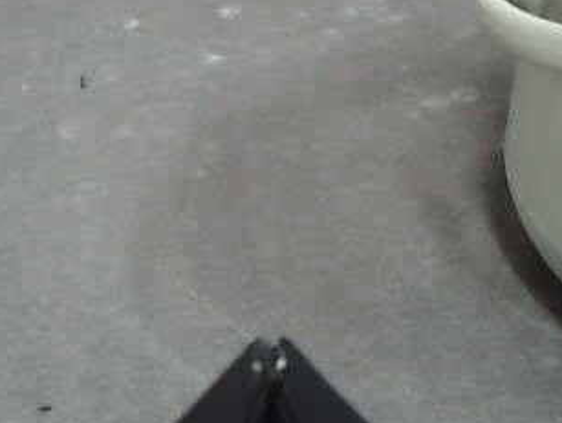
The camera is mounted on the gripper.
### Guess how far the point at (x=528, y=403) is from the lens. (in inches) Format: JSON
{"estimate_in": 10.3}

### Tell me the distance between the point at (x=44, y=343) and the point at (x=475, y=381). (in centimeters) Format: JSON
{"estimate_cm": 15.0}

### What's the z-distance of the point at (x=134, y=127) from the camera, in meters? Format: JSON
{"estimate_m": 0.424}

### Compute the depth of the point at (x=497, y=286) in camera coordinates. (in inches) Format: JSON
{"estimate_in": 12.1}

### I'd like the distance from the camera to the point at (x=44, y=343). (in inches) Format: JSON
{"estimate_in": 11.7}

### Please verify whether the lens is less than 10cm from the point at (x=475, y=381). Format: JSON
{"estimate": false}

